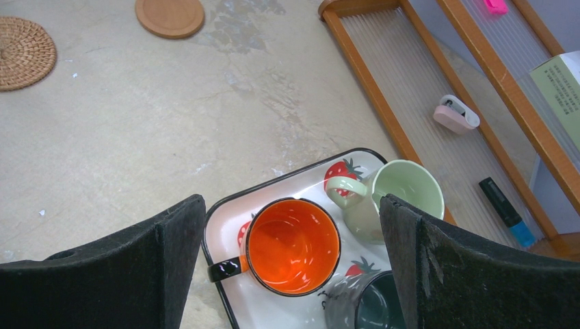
1. Robot, how far forward along the gripper's axis is the marker located at 504,208 from your fingertips? Tell me briefly.
Still 13.7 centimetres.
2. Lateral offset direction of the dark grey cup located at 359,301 relative to the TCP: left or right? Tell me briefly.
Hmm, right.
3. is the marker located at 504,208 left of the jaws
Return a boolean.
False
4. Measure the gap from the fingertips to the pale green cup located at 403,179. Tell me briefly.
Approximately 23.1 centimetres.
5. Depth estimate for the orange cup located at 291,240, please. Answer in a sentence.
Its depth is about 34.0 centimetres.
